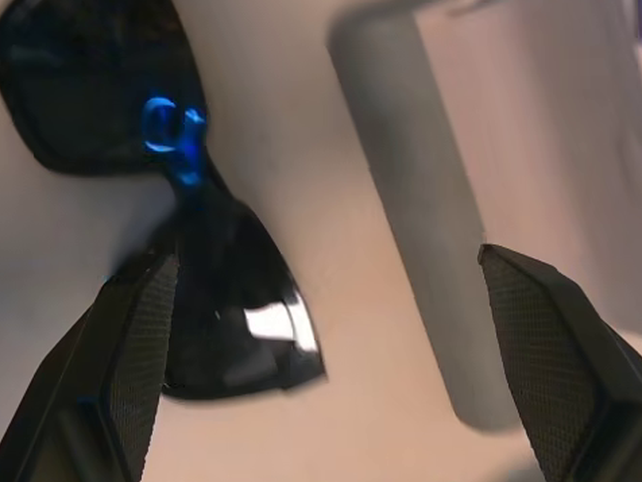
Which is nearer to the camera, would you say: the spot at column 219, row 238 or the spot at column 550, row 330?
the spot at column 550, row 330

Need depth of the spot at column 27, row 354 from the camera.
14.6 cm

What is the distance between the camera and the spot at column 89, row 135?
14.7 cm

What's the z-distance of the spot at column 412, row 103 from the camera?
20.2 cm

